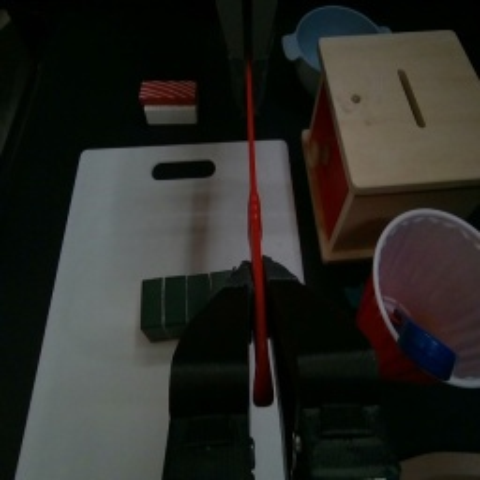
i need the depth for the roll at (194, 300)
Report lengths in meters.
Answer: approx. 0.273 meters
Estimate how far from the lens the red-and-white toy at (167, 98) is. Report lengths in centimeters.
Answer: approx. 37.5 centimeters
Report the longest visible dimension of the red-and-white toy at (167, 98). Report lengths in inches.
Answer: approx. 2.8 inches
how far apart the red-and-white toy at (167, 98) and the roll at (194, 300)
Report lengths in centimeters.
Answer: approx. 21.2 centimeters
